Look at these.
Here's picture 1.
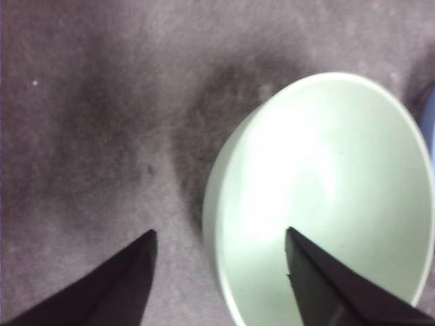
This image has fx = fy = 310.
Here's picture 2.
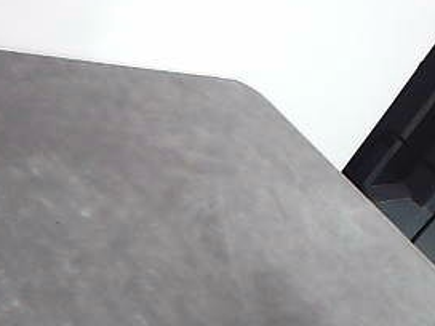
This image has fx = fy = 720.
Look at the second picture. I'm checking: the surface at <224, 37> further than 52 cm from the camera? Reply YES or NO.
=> YES
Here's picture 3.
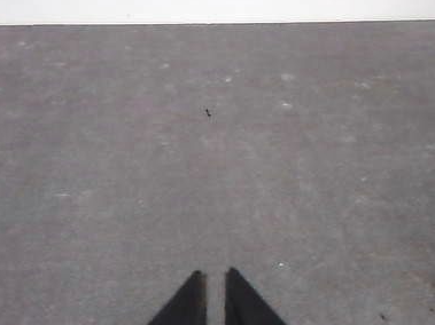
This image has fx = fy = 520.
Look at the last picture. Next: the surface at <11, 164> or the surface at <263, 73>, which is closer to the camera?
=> The surface at <11, 164>
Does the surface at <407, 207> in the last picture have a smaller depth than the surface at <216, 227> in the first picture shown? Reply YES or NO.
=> NO
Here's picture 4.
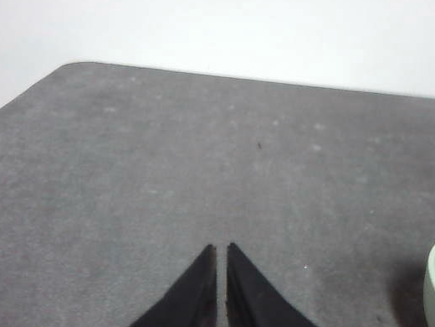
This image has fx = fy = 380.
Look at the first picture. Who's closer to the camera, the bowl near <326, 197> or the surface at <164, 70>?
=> The surface at <164, 70>
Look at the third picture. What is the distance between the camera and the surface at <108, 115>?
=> 47.3 cm
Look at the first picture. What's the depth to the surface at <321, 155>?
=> 19.9 cm
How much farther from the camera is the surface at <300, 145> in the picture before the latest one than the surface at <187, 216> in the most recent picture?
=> 8.7 cm
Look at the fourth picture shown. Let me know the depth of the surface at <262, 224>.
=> 34.8 cm
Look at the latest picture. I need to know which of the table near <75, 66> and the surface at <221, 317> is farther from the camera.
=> The table near <75, 66>
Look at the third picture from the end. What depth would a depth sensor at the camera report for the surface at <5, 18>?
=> 86.4 cm
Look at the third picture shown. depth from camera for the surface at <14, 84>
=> 52.7 cm
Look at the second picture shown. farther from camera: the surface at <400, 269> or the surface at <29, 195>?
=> The surface at <400, 269>
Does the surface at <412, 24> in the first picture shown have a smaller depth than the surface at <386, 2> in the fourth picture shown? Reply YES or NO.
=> YES
